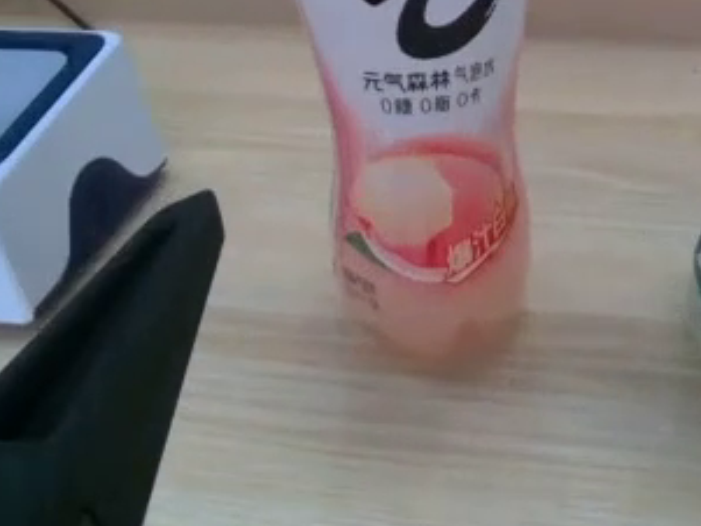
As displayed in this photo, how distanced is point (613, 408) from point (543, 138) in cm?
15.6

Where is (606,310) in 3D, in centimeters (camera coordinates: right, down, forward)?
(9.1, 1.7, 26.3)

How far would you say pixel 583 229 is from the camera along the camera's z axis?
11.69 inches

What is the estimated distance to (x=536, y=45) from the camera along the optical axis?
0.418 m

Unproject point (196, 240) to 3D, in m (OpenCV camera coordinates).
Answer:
(-0.022, -0.003, 0.115)

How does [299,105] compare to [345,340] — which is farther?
[299,105]

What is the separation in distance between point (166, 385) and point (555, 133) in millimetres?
285

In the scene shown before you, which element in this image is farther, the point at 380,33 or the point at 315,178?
the point at 315,178

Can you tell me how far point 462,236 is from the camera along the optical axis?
0.713ft

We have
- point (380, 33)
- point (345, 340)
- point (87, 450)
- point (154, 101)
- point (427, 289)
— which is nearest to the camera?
point (87, 450)

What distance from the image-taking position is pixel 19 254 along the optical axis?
0.923 feet

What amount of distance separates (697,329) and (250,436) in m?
0.149

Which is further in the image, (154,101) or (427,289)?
(154,101)

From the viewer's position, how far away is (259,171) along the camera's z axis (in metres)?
0.361

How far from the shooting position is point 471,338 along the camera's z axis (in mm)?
243

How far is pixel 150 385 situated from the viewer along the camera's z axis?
99mm

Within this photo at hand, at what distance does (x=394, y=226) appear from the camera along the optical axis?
0.218 meters

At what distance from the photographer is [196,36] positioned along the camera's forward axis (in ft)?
1.595

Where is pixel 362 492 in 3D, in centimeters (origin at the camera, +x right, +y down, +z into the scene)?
(0.4, 6.8, 22.9)

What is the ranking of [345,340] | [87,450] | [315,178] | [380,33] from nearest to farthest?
[87,450], [380,33], [345,340], [315,178]

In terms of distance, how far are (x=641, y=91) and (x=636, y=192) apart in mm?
86

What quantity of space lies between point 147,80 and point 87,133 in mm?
152
